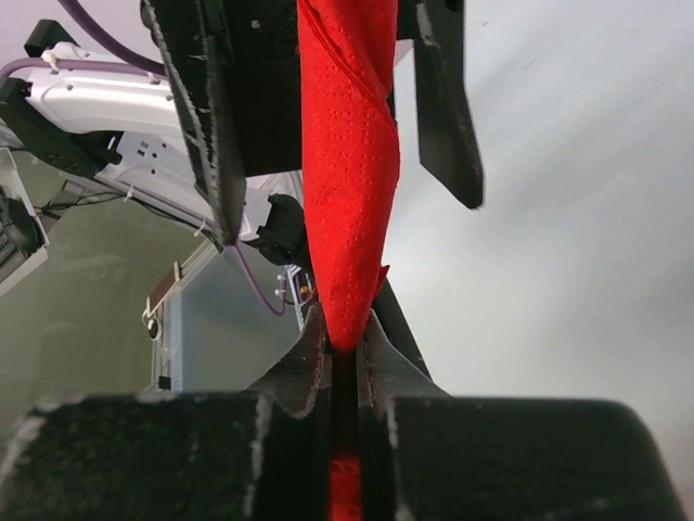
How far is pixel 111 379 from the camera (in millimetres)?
1912

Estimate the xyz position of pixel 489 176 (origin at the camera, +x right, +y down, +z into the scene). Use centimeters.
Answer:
(17.5, -11.0, 53.8)

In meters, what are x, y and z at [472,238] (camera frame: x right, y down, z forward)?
(0.148, -0.031, 0.520)

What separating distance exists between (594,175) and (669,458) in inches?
10.70

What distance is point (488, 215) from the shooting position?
0.516m

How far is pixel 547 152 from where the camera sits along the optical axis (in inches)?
19.40

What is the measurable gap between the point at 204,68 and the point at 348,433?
0.435ft

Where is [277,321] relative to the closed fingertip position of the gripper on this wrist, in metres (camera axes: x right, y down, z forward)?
(-0.125, 0.082, 0.567)

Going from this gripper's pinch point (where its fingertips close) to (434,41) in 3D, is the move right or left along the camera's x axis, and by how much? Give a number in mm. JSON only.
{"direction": "right", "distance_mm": 31}

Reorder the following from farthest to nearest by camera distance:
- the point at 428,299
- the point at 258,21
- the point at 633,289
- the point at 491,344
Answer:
the point at 428,299, the point at 491,344, the point at 633,289, the point at 258,21

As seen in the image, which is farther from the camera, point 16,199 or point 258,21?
point 16,199

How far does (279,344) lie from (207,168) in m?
0.580

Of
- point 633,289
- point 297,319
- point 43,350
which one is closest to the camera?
point 633,289

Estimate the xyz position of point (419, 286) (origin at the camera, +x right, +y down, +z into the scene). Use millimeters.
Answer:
(87, 29, 550)

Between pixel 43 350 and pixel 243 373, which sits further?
pixel 43 350

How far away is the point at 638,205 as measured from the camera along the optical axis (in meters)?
0.404

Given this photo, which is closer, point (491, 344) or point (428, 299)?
point (491, 344)

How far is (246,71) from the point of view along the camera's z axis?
7.31 inches

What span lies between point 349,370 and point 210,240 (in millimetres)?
984

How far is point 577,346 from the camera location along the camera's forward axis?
39.5 cm

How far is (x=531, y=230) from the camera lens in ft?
1.539

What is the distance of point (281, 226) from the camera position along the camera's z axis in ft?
1.935

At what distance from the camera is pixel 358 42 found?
0.086 m

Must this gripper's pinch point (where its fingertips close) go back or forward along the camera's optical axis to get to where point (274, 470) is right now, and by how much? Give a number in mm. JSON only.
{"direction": "back", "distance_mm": 113}

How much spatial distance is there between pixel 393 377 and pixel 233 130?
0.143 m

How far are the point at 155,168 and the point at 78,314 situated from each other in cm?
183.7

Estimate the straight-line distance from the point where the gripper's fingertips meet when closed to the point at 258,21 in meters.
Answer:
0.133
